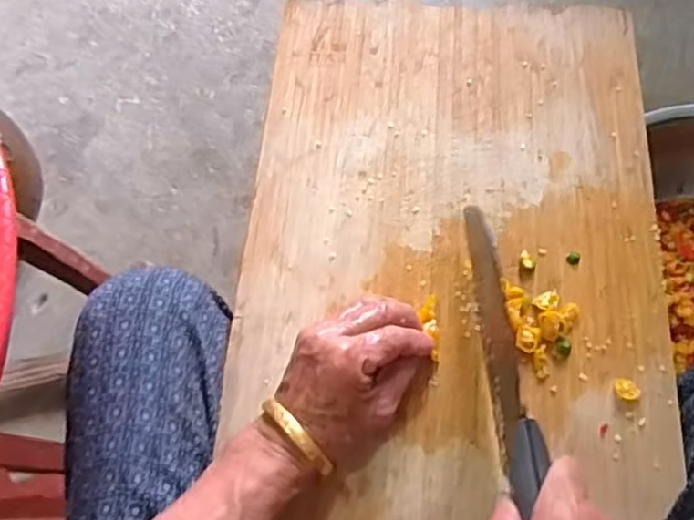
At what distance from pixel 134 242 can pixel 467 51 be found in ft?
1.696

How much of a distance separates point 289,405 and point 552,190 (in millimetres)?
253

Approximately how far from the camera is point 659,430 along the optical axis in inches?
17.44

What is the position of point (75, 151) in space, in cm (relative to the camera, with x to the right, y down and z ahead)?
(-36.1, -15.0, 95.6)

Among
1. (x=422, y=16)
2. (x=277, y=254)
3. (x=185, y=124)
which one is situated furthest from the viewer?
(x=185, y=124)

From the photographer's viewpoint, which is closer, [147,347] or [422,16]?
[147,347]

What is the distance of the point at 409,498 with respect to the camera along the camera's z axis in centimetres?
45.0

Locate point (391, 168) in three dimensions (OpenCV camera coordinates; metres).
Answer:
(0.036, -0.074, 0.532)

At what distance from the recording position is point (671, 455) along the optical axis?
43.7 cm

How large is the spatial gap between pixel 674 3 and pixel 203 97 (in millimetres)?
694

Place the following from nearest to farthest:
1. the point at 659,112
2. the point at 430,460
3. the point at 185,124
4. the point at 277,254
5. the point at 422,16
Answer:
1. the point at 430,460
2. the point at 277,254
3. the point at 422,16
4. the point at 659,112
5. the point at 185,124

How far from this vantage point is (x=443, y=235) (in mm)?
506

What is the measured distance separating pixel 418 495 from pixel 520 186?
0.773ft

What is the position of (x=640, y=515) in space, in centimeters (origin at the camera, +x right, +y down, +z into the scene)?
(18.9, 16.4, 42.7)

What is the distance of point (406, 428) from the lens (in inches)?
18.28

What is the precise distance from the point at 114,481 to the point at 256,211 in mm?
203

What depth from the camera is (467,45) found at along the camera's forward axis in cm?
56.2

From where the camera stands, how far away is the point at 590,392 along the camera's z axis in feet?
1.498

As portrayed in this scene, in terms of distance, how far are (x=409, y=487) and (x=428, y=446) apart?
0.091 ft

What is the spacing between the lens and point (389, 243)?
1.676ft

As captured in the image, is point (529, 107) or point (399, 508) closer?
point (399, 508)

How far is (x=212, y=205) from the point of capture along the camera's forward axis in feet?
2.969

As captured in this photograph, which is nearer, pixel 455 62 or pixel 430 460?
pixel 430 460
